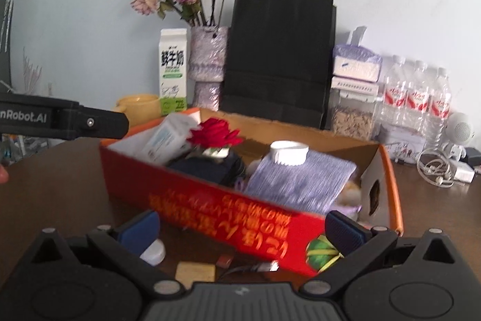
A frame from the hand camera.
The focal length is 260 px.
The white cap: how wide?
[A] 4.0 centimetres [B] 7.0 centimetres
A
Next, the distance between the tan block located at (195, 272) and the plastic-wrapped packet located at (167, 141).
[A] 16.6 centimetres [B] 8.5 centimetres
A
distance from camera to the worktop?
[A] 29.4 centimetres [B] 51.4 centimetres [C] 9.7 centimetres [D] 16.9 centimetres
A
From where this photo was taken, how far away is the white cap?
[A] 26.7 centimetres [B] 42.3 centimetres
A
Estimate depth: the plastic-wrapped packet.
[A] 16.6 centimetres [B] 30.3 centimetres
B
